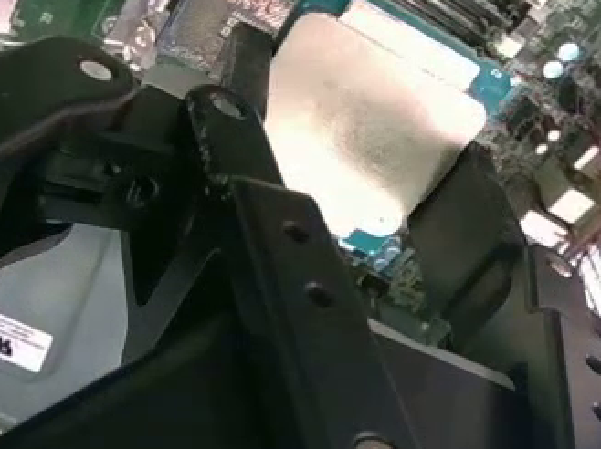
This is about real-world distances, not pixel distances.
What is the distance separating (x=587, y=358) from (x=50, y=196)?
75 millimetres

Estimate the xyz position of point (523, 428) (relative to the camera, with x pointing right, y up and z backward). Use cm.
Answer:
(2.7, -2.4, -8.9)

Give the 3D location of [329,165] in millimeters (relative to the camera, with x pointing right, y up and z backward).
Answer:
(6, 12, -148)

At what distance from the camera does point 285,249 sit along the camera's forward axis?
82mm

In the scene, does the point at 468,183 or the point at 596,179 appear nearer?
the point at 468,183

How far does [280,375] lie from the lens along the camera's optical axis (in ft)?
0.23

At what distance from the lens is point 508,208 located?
134 millimetres

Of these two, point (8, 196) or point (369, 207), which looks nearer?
point (8, 196)

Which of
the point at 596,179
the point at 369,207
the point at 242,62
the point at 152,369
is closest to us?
the point at 152,369

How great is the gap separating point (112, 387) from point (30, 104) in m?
0.04

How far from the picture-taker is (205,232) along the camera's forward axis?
3.63 inches

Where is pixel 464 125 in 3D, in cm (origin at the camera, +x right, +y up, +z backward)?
(3.2, 2.0, -14.1)

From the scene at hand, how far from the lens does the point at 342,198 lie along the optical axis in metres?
0.15

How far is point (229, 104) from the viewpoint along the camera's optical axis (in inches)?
4.39

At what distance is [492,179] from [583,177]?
188 mm

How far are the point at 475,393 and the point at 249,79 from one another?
6.5 cm

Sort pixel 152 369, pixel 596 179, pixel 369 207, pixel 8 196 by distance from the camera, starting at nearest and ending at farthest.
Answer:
1. pixel 152 369
2. pixel 8 196
3. pixel 369 207
4. pixel 596 179

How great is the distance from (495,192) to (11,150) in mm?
89

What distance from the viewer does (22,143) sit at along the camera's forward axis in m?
0.08

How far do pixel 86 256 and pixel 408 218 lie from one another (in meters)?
0.17

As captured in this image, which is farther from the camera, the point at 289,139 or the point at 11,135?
the point at 289,139

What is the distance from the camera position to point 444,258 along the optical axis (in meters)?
0.14

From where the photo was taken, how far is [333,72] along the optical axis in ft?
0.44
